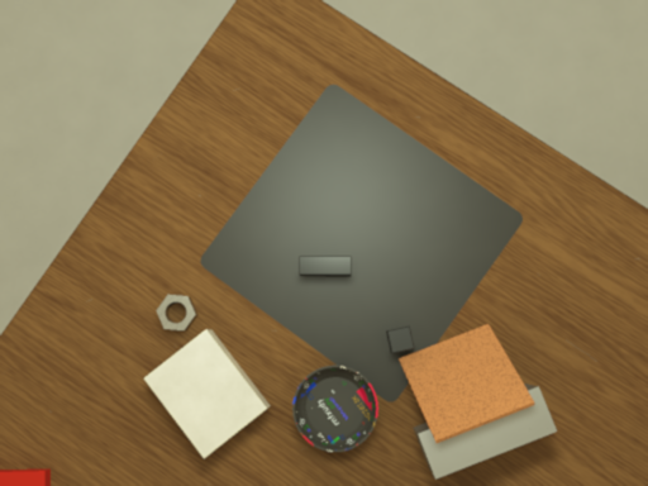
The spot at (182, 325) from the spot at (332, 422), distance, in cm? 20
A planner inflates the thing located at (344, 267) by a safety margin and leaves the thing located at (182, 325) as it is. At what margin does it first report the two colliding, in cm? 12
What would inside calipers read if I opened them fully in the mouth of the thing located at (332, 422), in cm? 9
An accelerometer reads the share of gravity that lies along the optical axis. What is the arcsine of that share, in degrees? 83
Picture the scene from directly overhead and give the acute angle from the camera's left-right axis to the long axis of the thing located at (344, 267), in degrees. 0
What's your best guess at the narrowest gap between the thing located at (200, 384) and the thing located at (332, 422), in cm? 3
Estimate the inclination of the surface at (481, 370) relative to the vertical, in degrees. 46
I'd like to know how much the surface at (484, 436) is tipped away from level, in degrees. 0
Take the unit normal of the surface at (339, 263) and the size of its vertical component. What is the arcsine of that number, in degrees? 89
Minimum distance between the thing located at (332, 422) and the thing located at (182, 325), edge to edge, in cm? 14
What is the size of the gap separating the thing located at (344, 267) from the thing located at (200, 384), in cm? 12
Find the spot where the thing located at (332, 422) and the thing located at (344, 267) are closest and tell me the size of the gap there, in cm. 10
